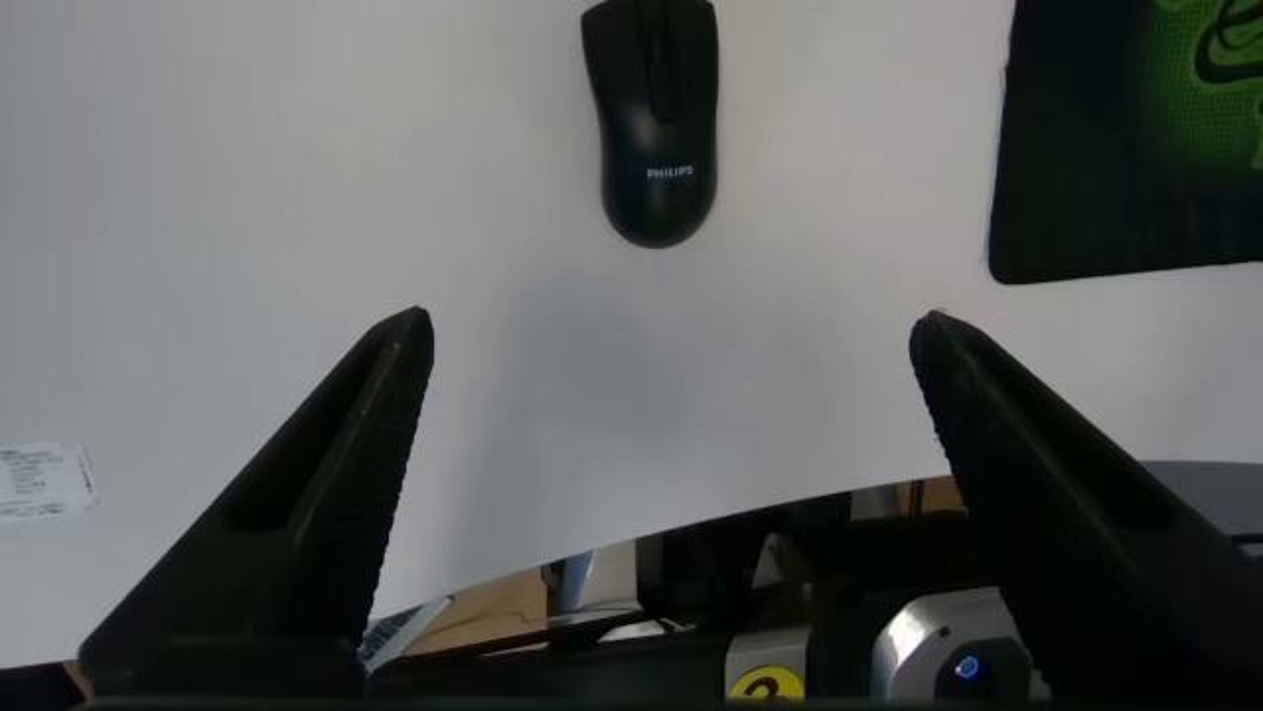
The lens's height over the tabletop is 316 millimeters.
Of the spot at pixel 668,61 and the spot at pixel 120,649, the spot at pixel 668,61 is lower.
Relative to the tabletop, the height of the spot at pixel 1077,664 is 261 millimeters.
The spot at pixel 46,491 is 0 millimeters above the tabletop.
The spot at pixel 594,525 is 0 millimeters above the tabletop.
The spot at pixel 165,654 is 260 millimeters above the tabletop.
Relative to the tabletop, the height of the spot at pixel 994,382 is 233 millimeters.
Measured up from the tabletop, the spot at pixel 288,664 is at 262 millimeters.
